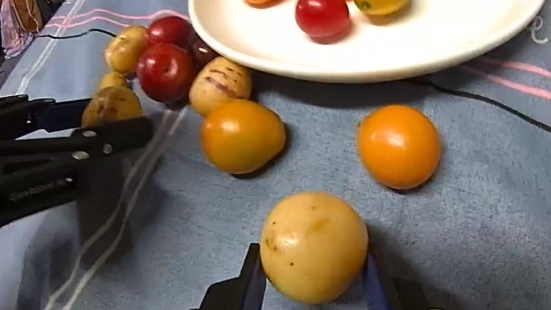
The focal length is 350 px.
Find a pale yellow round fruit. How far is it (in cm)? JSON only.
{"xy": [313, 236], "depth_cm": 10.1}
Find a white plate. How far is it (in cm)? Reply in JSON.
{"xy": [457, 16], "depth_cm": 18.5}
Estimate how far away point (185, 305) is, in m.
0.156
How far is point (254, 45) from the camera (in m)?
0.207
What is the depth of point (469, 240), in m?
0.136
